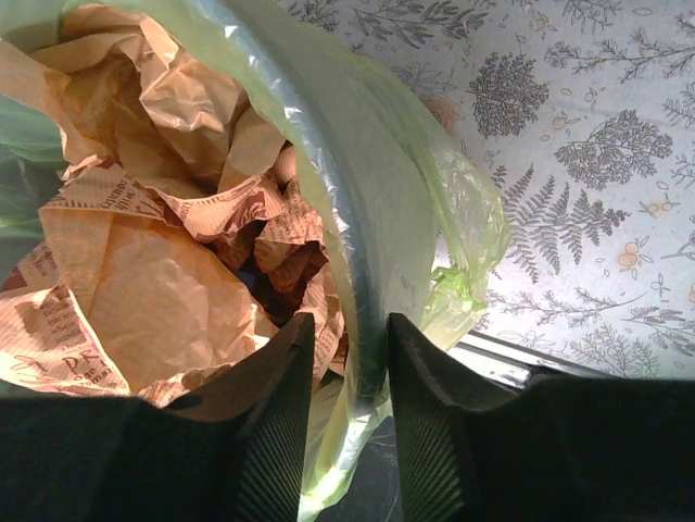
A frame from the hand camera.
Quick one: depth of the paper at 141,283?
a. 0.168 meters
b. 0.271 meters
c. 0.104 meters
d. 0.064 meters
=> a
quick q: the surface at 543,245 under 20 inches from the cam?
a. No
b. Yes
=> b
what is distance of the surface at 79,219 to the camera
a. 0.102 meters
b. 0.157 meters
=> b
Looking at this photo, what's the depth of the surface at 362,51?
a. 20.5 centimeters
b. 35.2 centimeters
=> b
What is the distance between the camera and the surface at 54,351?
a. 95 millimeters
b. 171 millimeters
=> b
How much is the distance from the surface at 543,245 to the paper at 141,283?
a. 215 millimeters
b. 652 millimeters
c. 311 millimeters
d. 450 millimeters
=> c
